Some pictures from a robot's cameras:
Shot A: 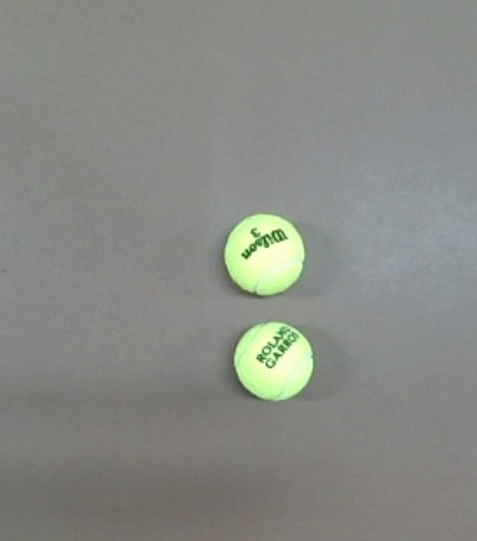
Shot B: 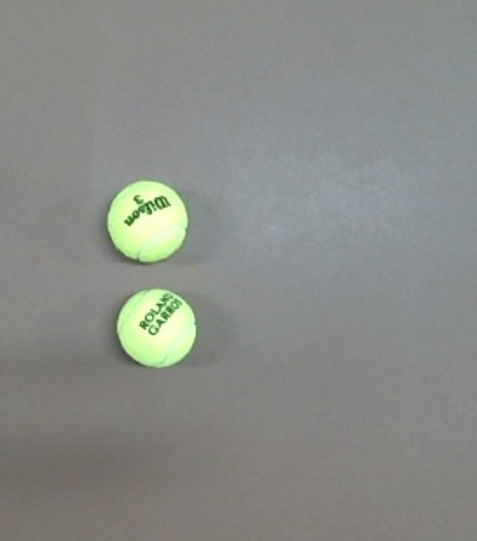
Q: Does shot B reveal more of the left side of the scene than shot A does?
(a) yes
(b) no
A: b
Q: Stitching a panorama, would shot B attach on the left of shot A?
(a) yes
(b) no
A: b
